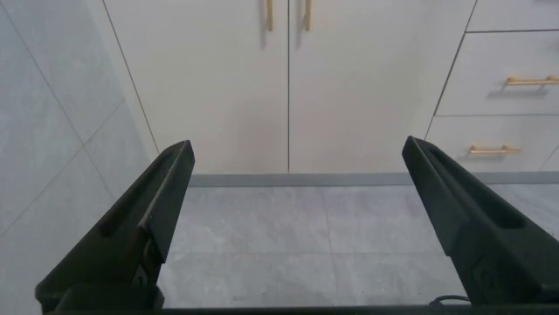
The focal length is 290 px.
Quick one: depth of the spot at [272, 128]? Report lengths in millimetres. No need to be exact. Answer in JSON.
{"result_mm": 831}
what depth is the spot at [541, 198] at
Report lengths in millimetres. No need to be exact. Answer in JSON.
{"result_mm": 982}
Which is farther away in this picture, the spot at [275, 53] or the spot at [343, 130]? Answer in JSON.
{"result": "spot at [343, 130]"}
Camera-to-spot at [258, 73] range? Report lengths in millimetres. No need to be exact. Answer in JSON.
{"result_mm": 719}
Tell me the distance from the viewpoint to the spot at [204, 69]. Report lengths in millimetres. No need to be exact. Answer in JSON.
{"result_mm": 712}
